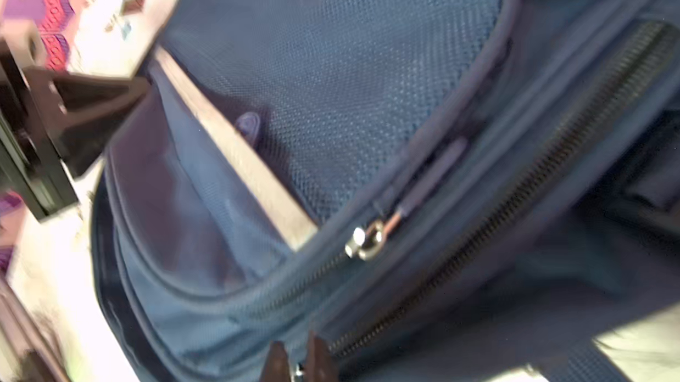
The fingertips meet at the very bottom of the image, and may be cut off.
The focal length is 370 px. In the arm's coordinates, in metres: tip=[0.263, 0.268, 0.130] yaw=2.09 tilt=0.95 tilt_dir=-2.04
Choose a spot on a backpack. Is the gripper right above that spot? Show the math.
Backpack: at (383, 128)
Where the gripper would land: (345, 350)
Gap right in the image ≈ 0.019 m
Gap up in the image ≈ 0.060 m
Image right, in the arm's axes = (cos(yaw), sin(yaw)) = (cos(2.09), sin(2.09)) = (-0.496, 0.868)
Image up, in the arm's axes = (-sin(yaw), cos(yaw)) = (-0.868, -0.496)
Move = gap right * image right + gap up * image up = 0.019 * (-0.496, 0.868) + 0.060 * (-0.868, -0.496) = (-0.062, -0.013) m
Goal = tip + move = (0.263, 0.268) + (-0.062, -0.013) = (0.201, 0.255) m
Length of the move = sqrt((-0.062)^2 + (-0.013)^2) = 0.063 m
Lined up (within 0.02 m)? 0.063 >= 0.02, so no
